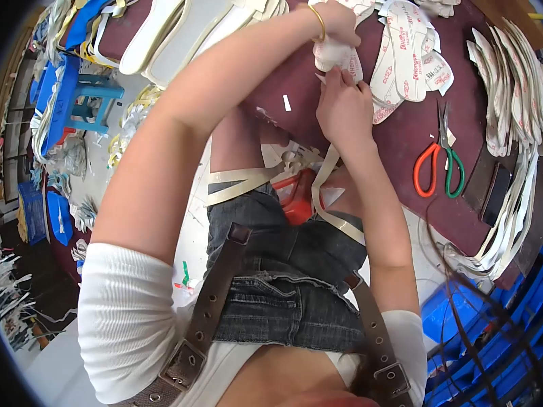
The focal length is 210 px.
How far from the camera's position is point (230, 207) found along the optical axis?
44.0 centimetres

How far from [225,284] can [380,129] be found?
1.092 ft

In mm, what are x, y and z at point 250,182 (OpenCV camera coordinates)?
(-46, -46, 449)

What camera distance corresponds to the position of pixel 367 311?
0.708 ft

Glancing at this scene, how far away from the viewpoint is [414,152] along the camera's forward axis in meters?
0.30

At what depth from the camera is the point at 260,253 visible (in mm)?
364

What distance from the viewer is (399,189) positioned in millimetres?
327

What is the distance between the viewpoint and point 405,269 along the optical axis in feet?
0.81

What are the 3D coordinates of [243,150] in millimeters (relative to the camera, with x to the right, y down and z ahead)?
(-62, -115, 442)

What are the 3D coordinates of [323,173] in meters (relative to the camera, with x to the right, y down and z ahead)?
(0.106, -0.061, 0.416)

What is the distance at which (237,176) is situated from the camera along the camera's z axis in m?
0.45

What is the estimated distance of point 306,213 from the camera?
541 mm

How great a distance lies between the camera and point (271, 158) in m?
1.00
